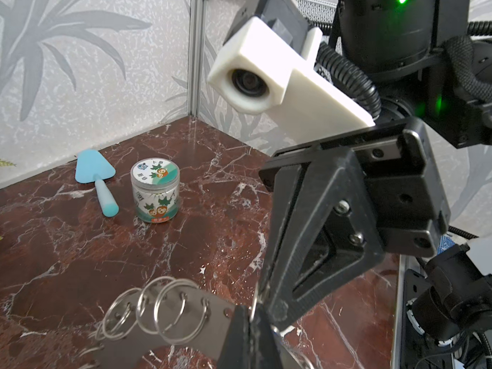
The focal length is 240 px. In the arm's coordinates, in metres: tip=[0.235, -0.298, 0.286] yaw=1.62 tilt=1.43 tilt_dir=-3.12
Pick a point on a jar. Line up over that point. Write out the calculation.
Jar: at (154, 173)
Where the gripper would land: below the image
Offset right in the image ≈ -0.138 m
Offset up in the image ≈ 0.318 m
Image right, in the arm's axes = (cos(yaw), sin(yaw)) = (cos(1.62), sin(1.62)) = (-0.049, 0.999)
Image up, in the arm's axes = (-sin(yaw), cos(yaw)) = (-0.999, -0.049)
Move = offset right × image right + offset up × image up = -0.138 × (-0.049, 0.999) + 0.318 × (-0.999, -0.049) = (-0.311, -0.153) m
New position = tip + move = (0.235, -0.298) + (-0.311, -0.153) = (-0.076, -0.451) m
Length of the move = √((-0.311)² + (-0.153)²) = 0.347 m
Lined up already (within 0.02 m)? 0.347 ≥ 0.02, so no
